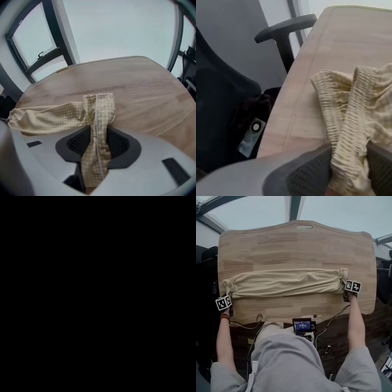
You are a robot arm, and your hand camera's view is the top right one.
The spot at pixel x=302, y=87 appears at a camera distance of 7.2 inches.
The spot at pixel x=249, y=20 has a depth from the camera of 21.9 inches.
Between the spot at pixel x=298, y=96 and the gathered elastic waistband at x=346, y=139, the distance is 3.7 inches.
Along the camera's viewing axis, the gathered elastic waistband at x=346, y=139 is 4.2 inches out.
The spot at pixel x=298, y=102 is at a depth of 6.7 inches.
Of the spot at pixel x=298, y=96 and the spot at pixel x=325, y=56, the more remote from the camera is the spot at pixel x=325, y=56.
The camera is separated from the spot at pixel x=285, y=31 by 15.0 inches.
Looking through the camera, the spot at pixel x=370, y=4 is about 19.2 inches away.
